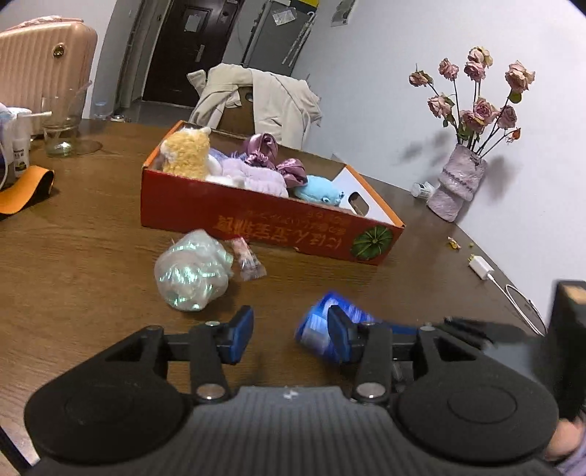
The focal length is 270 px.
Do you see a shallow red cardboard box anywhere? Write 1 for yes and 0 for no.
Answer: 1
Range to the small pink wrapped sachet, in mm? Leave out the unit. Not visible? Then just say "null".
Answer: 271
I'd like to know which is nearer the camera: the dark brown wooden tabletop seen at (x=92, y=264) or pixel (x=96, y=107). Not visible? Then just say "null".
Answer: dark brown wooden tabletop seen at (x=92, y=264)
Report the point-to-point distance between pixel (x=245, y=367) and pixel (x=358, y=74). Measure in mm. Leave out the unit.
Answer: 1777
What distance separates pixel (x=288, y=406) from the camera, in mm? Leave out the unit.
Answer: 54
